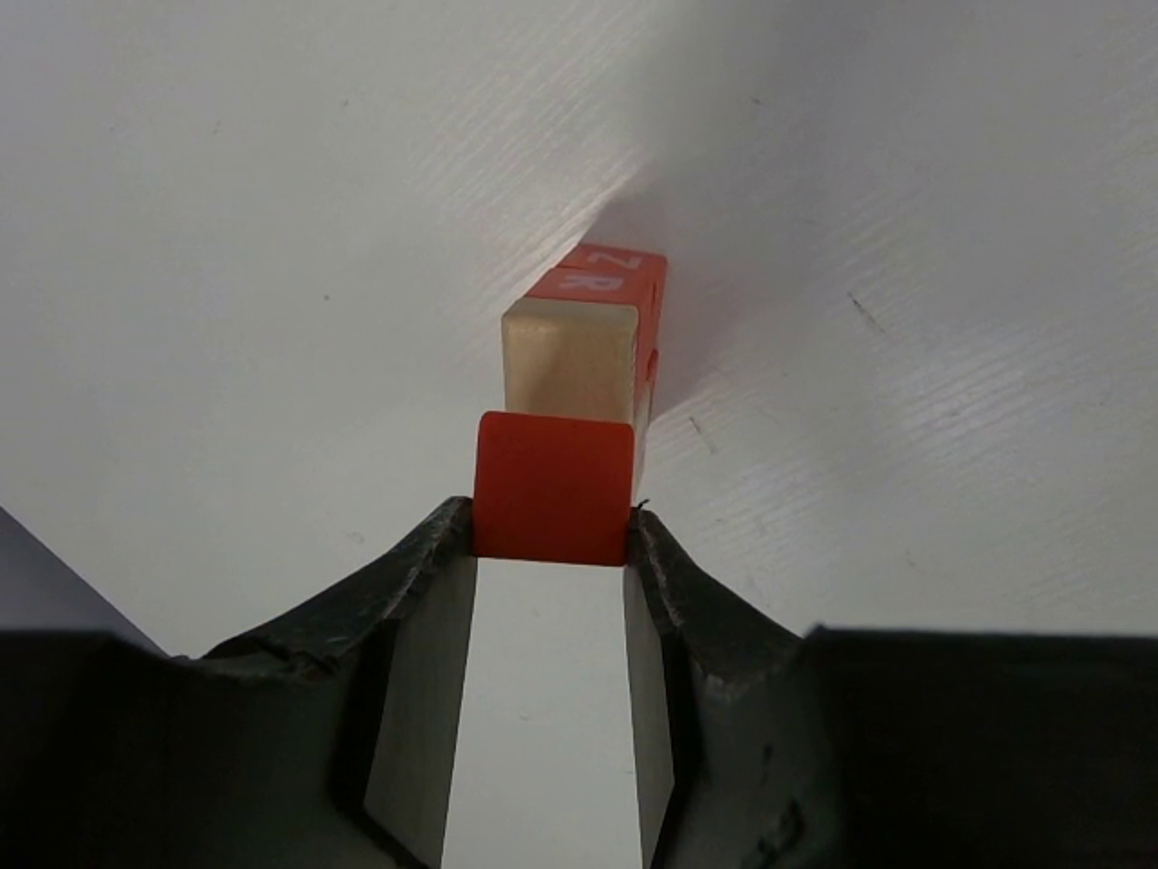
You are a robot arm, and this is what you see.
From the viewpoint of this photo, the tan block located at [569, 352] is 15.9 centimeters away.
From the viewpoint of this photo, the plain red-orange block located at [552, 475] is 13.5 centimeters away.
Measured across, the plain red-orange block located at [552, 475] comes to 2.9 centimeters.
